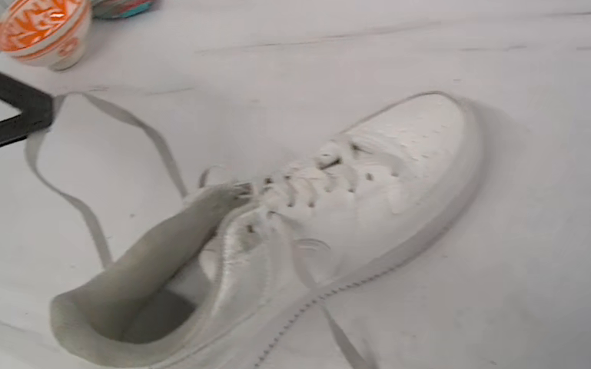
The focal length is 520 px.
how much further is the point at (11, 294) than the point at (392, 192) from the cam
Tell me briefly. Answer: 0.110 meters, approximately.
Find the distance between the point at (559, 208) and the camera. Tell me briefly. Answer: Roughly 0.342 meters from the viewpoint.
How far from the point at (373, 270) is the point at (375, 307)? Answer in a sentence. Answer: It's about 0.022 meters.
Depth of the point at (137, 157) from the viewer? Tell me briefly. Answer: Close to 0.458 meters.
distance from the point at (449, 66) to the point at (392, 192)? Tell me briefly. Answer: Around 0.170 meters.
